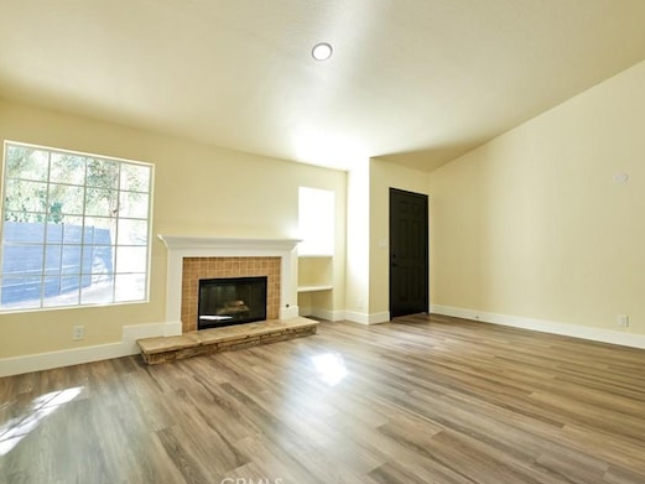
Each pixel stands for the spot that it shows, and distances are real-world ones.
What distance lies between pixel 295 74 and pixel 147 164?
6.39 ft

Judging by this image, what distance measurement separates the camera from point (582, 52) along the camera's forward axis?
10.9 ft

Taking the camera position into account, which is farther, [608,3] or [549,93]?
[549,93]

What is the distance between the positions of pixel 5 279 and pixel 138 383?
155 cm

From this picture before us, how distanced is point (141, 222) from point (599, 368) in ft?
16.1

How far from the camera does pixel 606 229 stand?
398 centimetres

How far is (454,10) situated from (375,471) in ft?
10.9

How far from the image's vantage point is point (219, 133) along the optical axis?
3.91m

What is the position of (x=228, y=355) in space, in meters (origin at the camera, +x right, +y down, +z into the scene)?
(-0.99, 1.21, 3.55)

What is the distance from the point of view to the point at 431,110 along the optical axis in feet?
13.0

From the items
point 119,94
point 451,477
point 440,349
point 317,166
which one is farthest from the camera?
point 317,166

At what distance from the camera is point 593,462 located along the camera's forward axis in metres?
1.68

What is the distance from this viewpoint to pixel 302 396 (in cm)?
251

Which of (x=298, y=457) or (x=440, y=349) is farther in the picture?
(x=440, y=349)

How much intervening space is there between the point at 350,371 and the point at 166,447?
1612 millimetres

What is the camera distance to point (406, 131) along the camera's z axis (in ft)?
14.4

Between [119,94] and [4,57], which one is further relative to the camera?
[119,94]

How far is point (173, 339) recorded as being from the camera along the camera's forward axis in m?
3.59

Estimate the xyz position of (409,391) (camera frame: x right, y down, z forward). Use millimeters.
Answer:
(689, 1183, 2584)

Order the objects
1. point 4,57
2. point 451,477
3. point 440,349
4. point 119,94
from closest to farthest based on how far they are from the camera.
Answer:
point 451,477
point 4,57
point 119,94
point 440,349

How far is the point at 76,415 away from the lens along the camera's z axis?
228 centimetres

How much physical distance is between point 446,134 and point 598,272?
2666 mm

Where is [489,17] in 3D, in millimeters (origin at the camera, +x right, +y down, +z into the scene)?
(1438, -1924, 2728)
